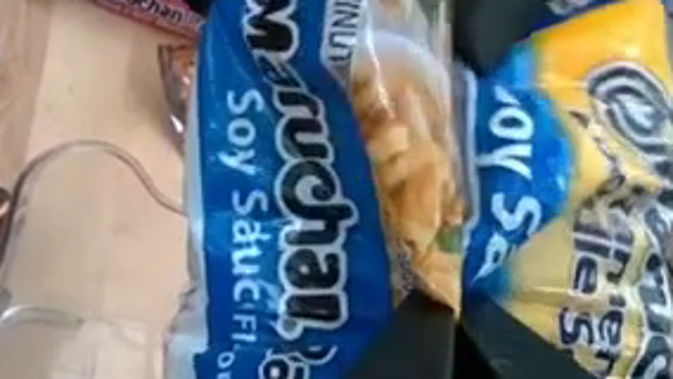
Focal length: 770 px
From where the picture was taken, the surface at (266, 361) is about 11.2 cm away.
The surface at (610, 311) and the surface at (117, 377) are 26.6 cm apart.
Along the camera's viewing axis, the surface at (411, 110) is 10.7 cm out.
Comparing the surface at (117, 377) and the surface at (610, 311), the smaller distance from the camera belongs to the surface at (610, 311).
The surface at (657, 166) lies at roughly 13.2 cm from the camera.
In this image, the depth of the surface at (444, 72) is roughly 11.6 cm.
The camera is separated from the surface at (318, 150) by 11.3 cm.
